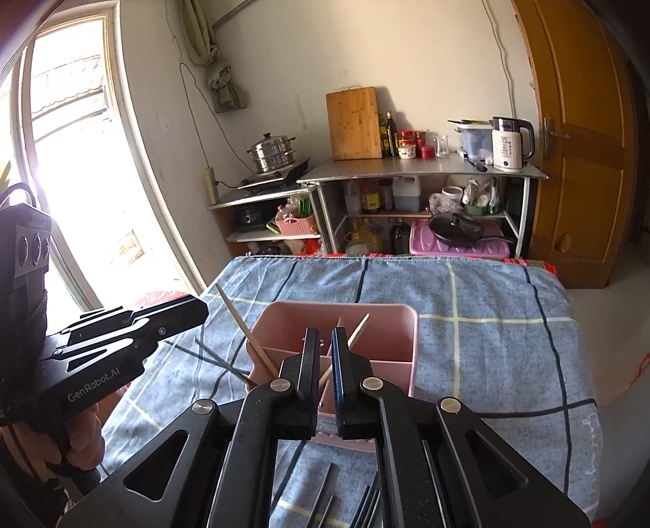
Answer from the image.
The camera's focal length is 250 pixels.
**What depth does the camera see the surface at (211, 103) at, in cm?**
127.2 cm

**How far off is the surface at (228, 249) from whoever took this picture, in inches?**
64.2 in

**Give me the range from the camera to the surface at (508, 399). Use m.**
0.211 m

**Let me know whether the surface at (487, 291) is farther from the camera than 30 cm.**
yep

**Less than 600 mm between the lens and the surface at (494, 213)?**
nope

